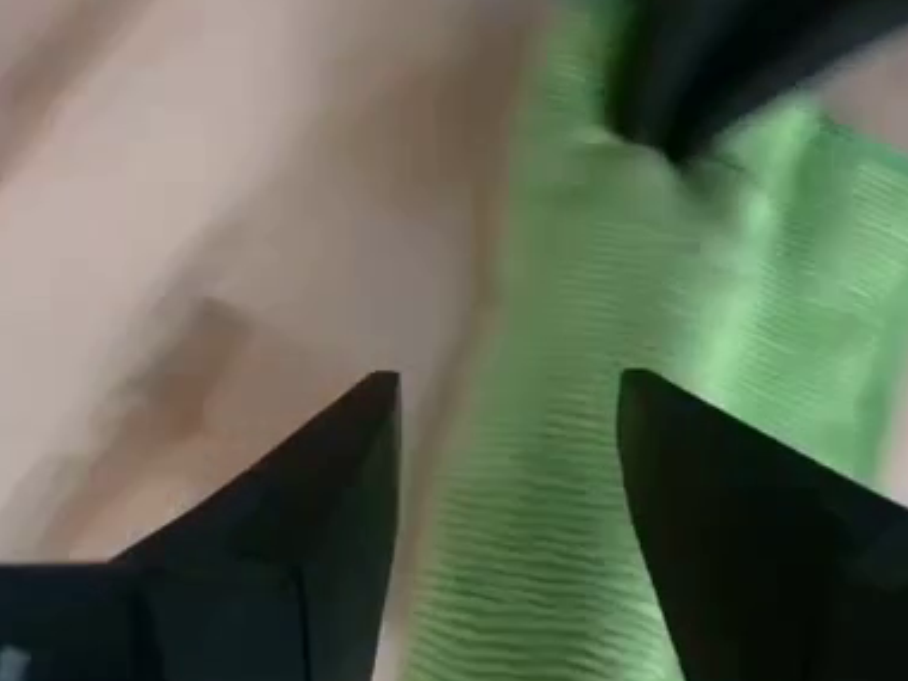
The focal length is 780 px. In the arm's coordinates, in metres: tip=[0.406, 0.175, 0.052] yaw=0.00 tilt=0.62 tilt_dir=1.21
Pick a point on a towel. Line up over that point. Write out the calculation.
Towel: at (672, 342)
Going straight down, the gripper lands at: (419, 413)
Offset right in the image: about 0.056 m
Offset up in the image: about 0.016 m
Image right, in the arm's axes = (cos(yaw), sin(yaw)) = (cos(0.00), sin(0.00)) = (1.000, 0.000)
Image up, in the arm's axes = (-sin(yaw), cos(yaw)) = (0.000, 1.000)
Move = offset right * image right + offset up * image up = 0.056 * (1.000, 0.000) + 0.016 * (0.000, 1.000) = (0.056, 0.016) m
Goal = tip + move = (0.406, 0.175) + (0.056, 0.016) = (0.462, 0.191) m
Distance to move = sqrt(0.056^2 + 0.016^2) = 0.058 m
Already lined up (within 0.02 m)? 0.058 >= 0.02, so no
